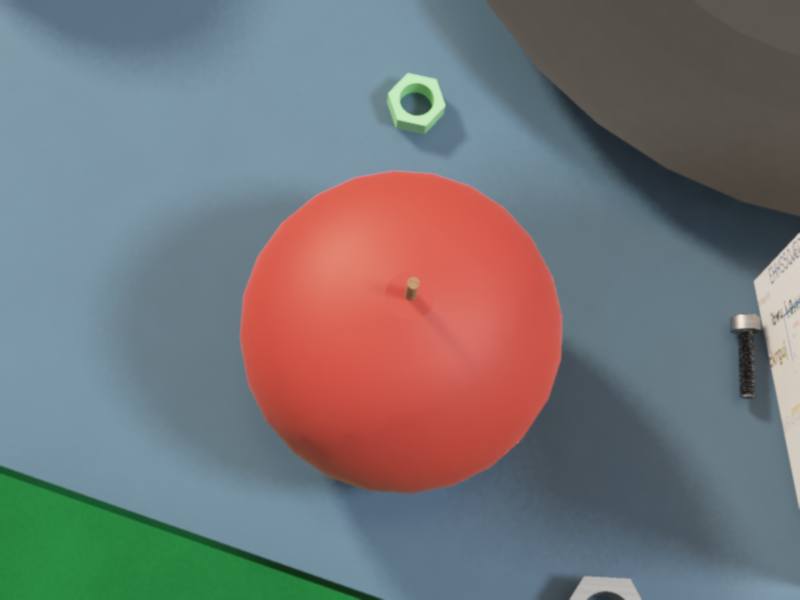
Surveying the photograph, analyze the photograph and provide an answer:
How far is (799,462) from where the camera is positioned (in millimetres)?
454

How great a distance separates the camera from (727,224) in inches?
18.78

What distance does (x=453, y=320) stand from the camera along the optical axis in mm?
397

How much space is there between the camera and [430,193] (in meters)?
0.41

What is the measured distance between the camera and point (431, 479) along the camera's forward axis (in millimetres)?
414

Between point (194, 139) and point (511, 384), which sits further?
point (194, 139)

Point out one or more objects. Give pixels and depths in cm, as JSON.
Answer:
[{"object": "nut", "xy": [419, 87], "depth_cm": 47.7}]

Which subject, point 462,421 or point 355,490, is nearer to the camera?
point 462,421

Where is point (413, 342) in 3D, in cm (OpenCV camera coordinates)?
(0.3, 0.9, 39.5)

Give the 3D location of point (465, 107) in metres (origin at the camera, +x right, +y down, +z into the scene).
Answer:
(0.017, -0.050, 0.481)

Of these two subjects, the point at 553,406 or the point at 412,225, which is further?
the point at 553,406

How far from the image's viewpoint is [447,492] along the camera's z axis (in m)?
0.46

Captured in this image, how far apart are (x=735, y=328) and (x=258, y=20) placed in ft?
0.48

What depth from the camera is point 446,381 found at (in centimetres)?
39.7

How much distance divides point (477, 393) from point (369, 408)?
0.077 ft

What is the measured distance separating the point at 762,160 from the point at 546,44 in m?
0.06

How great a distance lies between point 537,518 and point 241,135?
0.402ft

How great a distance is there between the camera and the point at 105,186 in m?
0.47
